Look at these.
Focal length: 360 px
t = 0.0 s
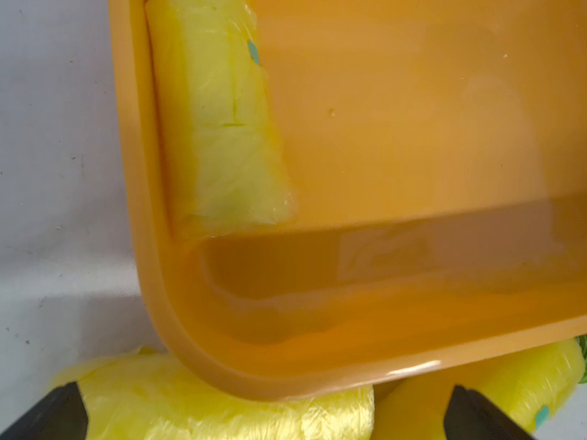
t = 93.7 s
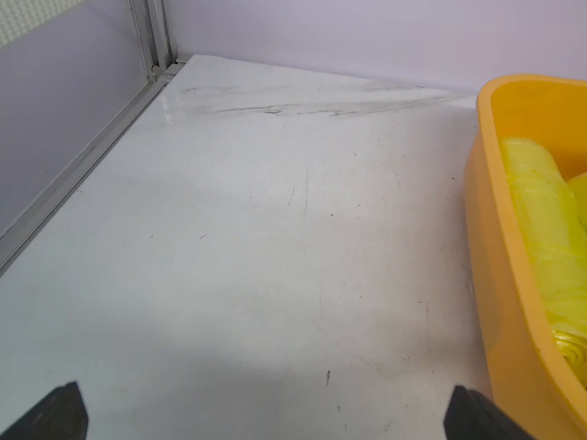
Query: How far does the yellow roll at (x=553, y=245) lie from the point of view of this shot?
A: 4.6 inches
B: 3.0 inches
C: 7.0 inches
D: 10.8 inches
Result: C
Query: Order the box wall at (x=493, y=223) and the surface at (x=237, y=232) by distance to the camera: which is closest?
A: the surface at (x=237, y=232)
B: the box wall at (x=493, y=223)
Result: B
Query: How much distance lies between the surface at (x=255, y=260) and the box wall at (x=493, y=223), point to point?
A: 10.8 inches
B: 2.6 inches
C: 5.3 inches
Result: C
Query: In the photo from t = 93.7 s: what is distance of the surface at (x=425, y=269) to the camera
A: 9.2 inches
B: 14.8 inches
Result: A
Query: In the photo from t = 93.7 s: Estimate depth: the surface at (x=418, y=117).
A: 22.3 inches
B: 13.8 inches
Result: B
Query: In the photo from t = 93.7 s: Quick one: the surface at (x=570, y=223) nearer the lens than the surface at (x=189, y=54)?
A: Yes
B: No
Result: A
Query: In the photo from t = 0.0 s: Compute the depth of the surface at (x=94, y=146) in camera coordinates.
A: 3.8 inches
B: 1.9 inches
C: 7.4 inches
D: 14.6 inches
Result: C
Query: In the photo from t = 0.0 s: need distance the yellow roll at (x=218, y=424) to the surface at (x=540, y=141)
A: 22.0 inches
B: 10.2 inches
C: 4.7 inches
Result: B
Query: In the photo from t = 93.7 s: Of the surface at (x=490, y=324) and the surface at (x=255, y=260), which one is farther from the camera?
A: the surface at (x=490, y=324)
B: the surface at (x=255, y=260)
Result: B
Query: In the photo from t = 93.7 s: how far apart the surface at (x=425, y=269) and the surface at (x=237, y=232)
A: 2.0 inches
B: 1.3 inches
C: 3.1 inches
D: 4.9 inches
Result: D
